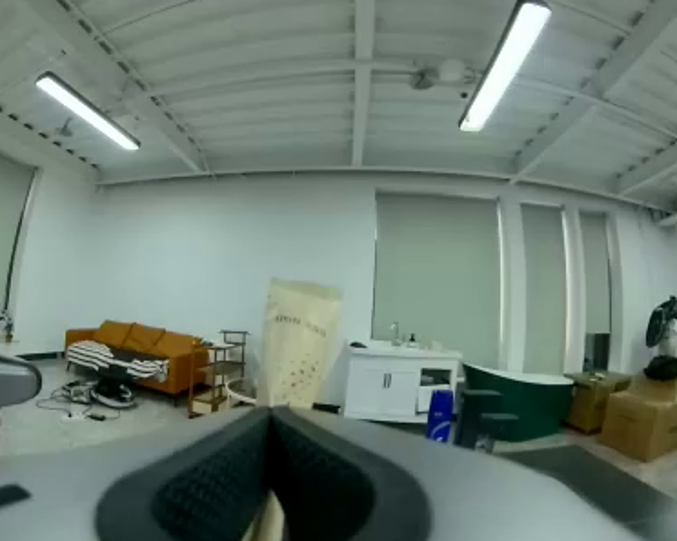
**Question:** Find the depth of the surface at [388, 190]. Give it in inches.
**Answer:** 132.7 inches

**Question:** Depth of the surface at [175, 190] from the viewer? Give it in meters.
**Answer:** 3.304 meters

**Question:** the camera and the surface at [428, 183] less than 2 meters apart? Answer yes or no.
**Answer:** No

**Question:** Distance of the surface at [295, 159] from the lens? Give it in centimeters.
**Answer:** 318.9 centimeters

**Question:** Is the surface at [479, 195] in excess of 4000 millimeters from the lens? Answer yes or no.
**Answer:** No

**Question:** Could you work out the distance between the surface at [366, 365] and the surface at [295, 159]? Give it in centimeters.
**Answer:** 244.7 centimeters

